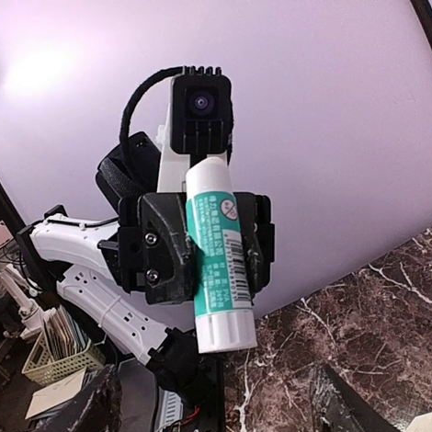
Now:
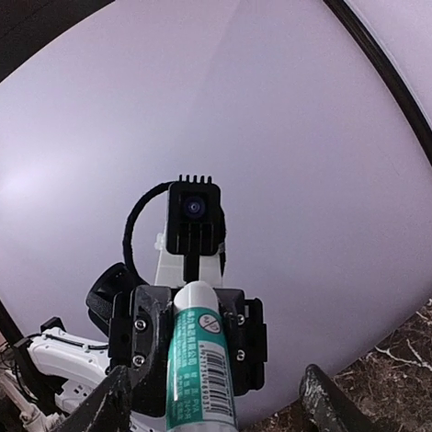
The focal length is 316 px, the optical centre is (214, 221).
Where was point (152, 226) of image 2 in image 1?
[162, 116]
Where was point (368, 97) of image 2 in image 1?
[394, 20]
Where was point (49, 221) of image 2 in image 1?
[58, 110]
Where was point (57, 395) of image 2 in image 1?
[58, 283]
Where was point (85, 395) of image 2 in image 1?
[86, 281]
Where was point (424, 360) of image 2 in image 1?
[414, 285]
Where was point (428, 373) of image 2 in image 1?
[416, 299]
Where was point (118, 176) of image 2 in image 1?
[131, 65]
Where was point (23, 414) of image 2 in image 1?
[22, 309]
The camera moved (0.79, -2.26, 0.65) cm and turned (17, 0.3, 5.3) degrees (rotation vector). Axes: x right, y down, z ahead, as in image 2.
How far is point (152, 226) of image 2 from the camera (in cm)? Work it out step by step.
Same point in image 1: (162, 116)
Lens distortion: too large to triangulate
Depth by eye ≈ 57.3 cm
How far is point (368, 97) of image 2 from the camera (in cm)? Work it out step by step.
Same point in image 1: (394, 20)
Lens distortion: too large to triangulate
Depth by eye ≈ 59.6 cm
